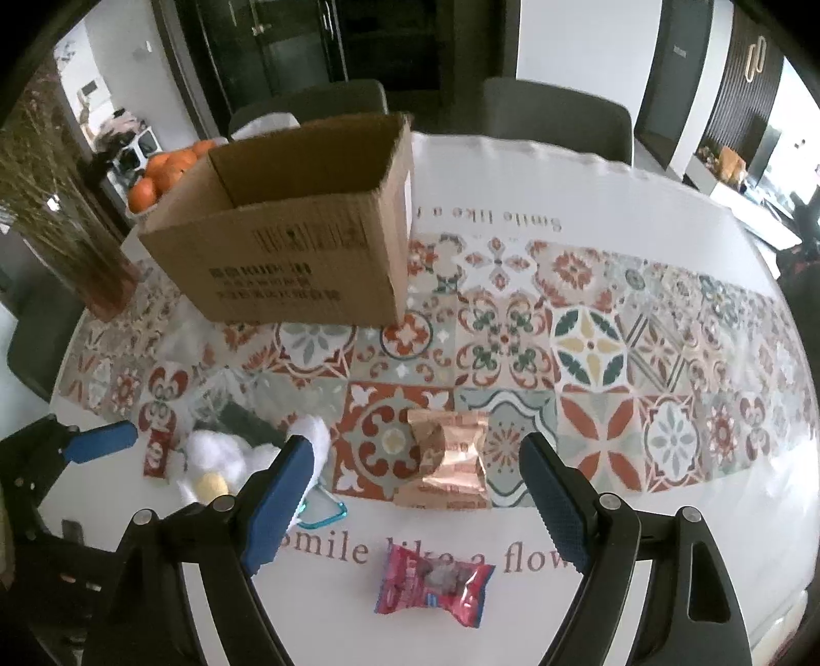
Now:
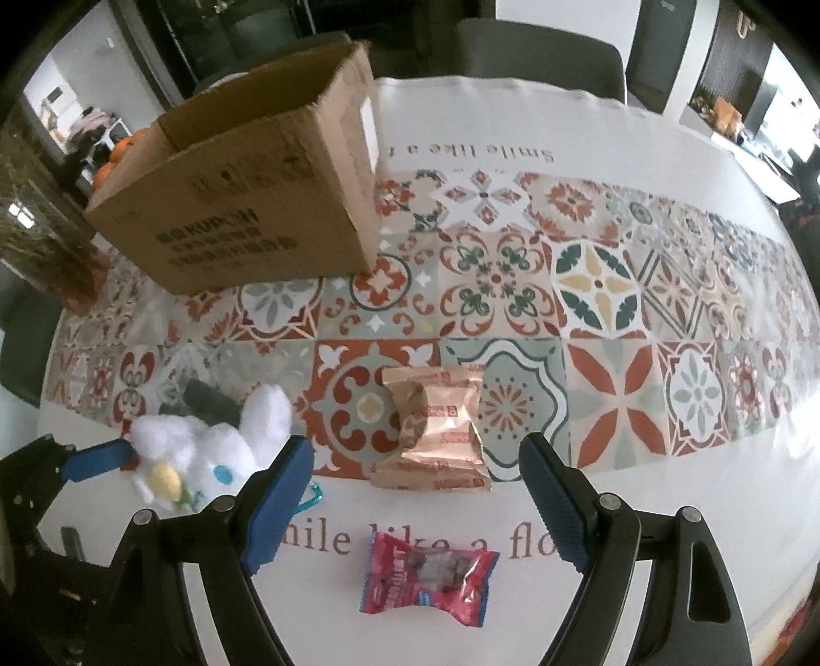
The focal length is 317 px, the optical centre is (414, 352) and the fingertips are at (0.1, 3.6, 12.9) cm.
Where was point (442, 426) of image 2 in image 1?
[456, 458]
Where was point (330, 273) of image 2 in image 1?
[363, 323]
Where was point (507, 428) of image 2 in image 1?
[505, 463]
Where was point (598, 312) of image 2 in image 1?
[588, 370]
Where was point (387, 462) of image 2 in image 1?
[408, 485]
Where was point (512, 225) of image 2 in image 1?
[520, 291]
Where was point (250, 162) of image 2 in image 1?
[316, 227]
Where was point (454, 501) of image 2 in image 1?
[459, 521]
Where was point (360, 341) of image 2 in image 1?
[387, 385]
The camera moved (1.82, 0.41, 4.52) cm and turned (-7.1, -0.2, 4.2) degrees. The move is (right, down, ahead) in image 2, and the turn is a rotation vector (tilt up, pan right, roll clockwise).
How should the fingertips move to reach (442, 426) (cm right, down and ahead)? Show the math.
Match in image 1: (456, 458)
Lens distortion: small
Corrected for the turn = (456, 458) rotated by (7.1, 0.2, -4.2) degrees = (462, 413)
Shift in x = 462 - 442 = 20 px
Pixels from centre = 462 - 414 = 48 px
Depth = (focal length * move right - pixels from centre * move ahead) / shift = (317 * 1.82 - 48 * 4.52) / 20 = (576.94 - 216.96) / 20 = 359.98 / 20 = 18.0 cm
Right of the camera = (x - centre x) * depth / focal length = (442 - 414) * 18.0 / 317 = 1.6 cm
Down from the camera = (y - centre y) * depth / focal length = (426 - 352) * 18.0 / 317 = 4.2 cm
Offset = (right, down, depth) - fingertips = (1.6, 4.2, 18.0) - (0.1, 3.6, 12.9) = (1.5, 0.6, 5.1) cm
If I closed now, would that point be between the fingertips? no
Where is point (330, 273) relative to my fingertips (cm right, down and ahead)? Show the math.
Match in image 1: (363, 323)
Lens distortion: too large to triangulate
Depth by eye ≈ 24.5 cm
Right of the camera ≈ -6.8 cm
Down from the camera ≈ -6.5 cm
Offset = (right, down, depth) - fingertips = (-6.8, -6.5, 24.5) - (0.1, 3.6, 12.9) = (-6.9, -10.1, 11.6) cm
If I closed now, would that point be between the fingertips? no
